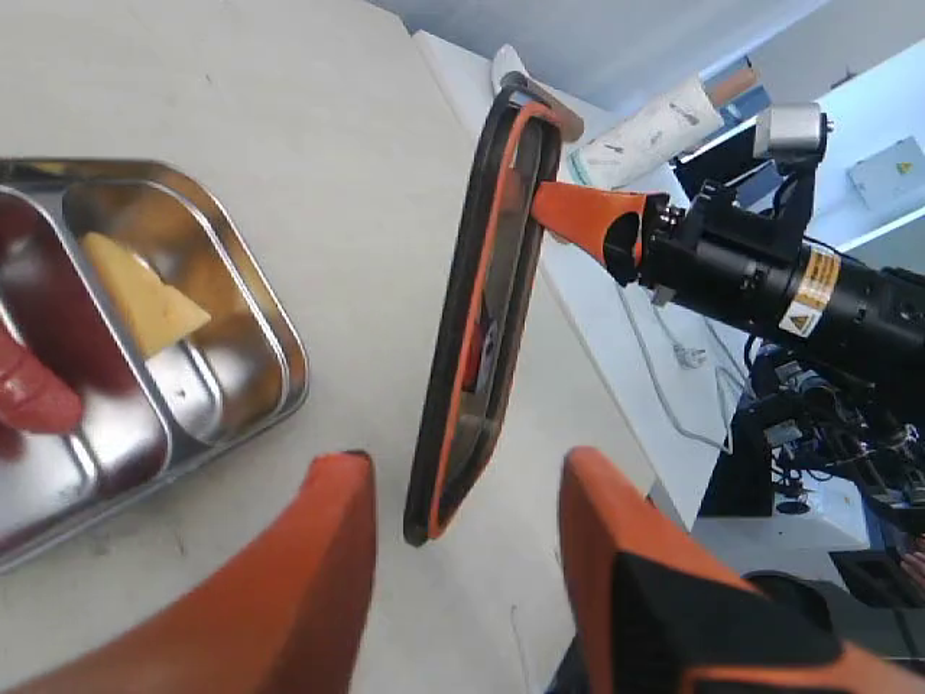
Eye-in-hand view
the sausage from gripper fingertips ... 25.3 cm
